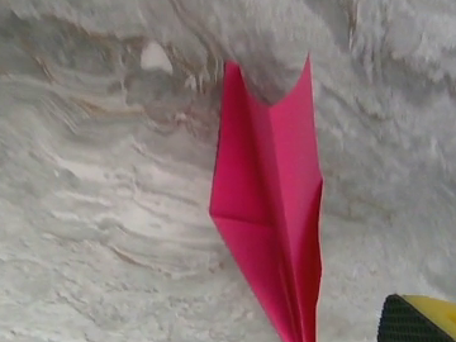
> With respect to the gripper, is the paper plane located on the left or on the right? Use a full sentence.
To line up with the paper plane, the gripper must shift right.
